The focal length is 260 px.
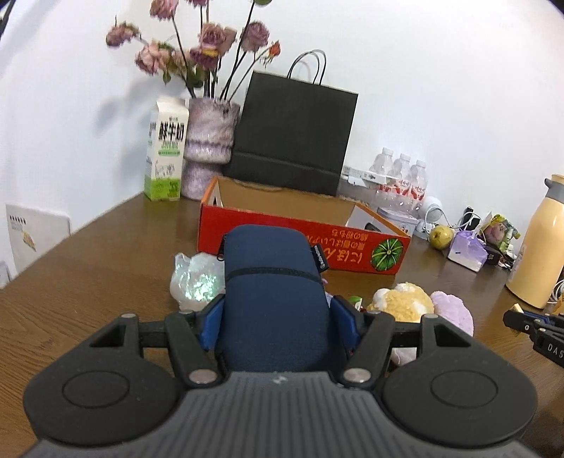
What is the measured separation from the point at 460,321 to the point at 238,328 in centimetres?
24.9

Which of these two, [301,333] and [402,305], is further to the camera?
[402,305]

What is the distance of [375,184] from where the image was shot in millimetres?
617

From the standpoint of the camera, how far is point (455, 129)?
2.280 feet

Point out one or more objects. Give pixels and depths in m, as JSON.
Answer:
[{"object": "table", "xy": [87, 275], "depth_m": 0.241}, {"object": "black paper bag", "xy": [292, 137], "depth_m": 0.578}, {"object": "shiny plastic bag", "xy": [197, 278], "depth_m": 0.216}, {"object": "navy pouch", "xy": [273, 296], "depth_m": 0.135}, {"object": "red cardboard box", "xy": [338, 239], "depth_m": 0.375}]

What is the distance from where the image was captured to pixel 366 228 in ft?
1.784

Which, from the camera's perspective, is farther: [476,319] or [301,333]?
[476,319]

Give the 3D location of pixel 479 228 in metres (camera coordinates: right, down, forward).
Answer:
(0.522, -0.016, 0.548)

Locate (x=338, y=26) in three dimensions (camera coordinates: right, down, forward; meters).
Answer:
(0.166, -0.602, 0.571)

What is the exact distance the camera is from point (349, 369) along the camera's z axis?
0.205ft

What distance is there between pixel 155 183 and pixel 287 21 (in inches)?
22.48

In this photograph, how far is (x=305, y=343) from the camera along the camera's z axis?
0.116 meters

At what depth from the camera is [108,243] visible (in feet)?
1.046

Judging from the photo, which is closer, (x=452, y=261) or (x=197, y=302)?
(x=197, y=302)

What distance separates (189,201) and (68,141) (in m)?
0.536

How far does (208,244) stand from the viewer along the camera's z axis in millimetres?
349

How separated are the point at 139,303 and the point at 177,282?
0.202ft

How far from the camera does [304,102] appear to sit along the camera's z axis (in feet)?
1.809
